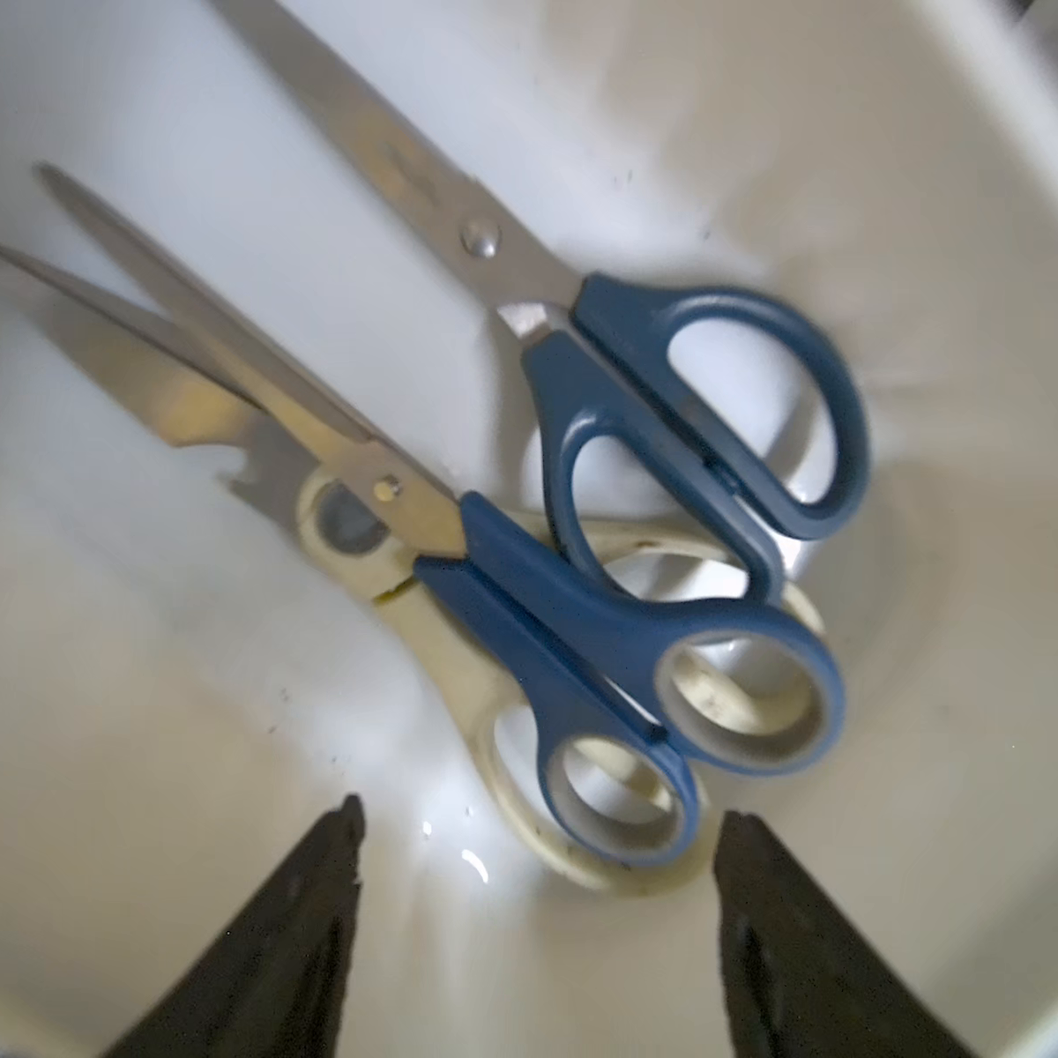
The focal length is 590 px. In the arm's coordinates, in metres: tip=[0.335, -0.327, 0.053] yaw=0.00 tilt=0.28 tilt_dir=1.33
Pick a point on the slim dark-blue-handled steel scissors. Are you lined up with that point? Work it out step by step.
Slim dark-blue-handled steel scissors: at (592, 324)
Going straight down, the gripper lands at: (517, 723)
Offset right in the picture ≈ 0.015 m
Offset up in the picture ≈ 0.079 m
Picture right, in the arm's axes = (cos(yaw), sin(yaw)) = (cos(0.00), sin(0.00)) = (1.000, 0.000)
Picture up, in the arm's axes = (-sin(yaw), cos(yaw)) = (0.000, 1.000)
Move = offset right * picture right + offset up * picture up = 0.015 * (1.000, 0.000) + 0.079 * (0.000, 1.000) = (0.015, 0.079) m
Goal = tip + move = (0.335, -0.327) + (0.015, 0.079) = (0.350, -0.248) m
Distance to move = sqrt(0.015^2 + 0.079^2) = 0.080 m
Lined up (within 0.02 m)? 0.080 >= 0.02, so no
